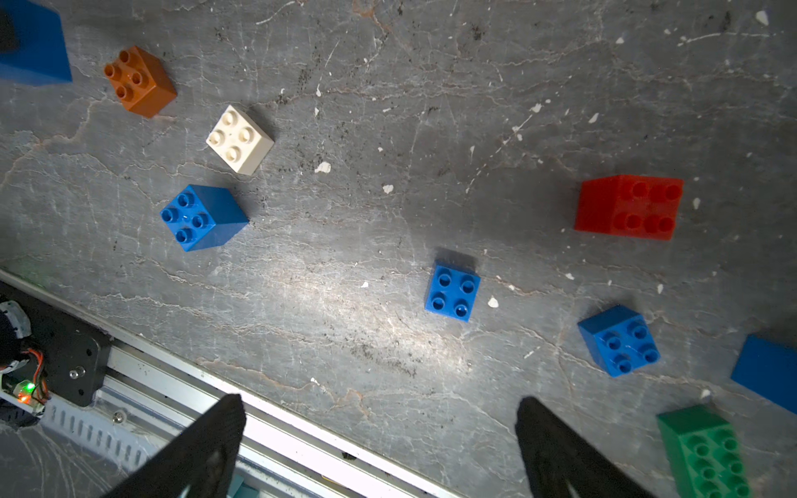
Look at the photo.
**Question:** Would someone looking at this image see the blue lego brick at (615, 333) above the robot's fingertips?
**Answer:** yes

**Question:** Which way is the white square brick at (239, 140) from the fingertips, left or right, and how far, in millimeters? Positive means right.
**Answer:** -103

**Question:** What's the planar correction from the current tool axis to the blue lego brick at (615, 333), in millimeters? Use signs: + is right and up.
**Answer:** (+151, -40)

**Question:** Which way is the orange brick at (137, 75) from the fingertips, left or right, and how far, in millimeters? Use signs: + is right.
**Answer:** -179

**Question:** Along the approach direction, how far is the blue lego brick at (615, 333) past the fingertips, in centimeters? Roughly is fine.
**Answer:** 8

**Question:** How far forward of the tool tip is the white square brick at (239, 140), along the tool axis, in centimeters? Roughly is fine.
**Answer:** 14

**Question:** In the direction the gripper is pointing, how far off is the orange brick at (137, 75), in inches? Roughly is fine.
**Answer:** 7

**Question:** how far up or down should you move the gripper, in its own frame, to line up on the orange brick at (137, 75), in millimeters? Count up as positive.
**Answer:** +103

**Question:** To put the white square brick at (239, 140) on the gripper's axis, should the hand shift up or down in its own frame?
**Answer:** up

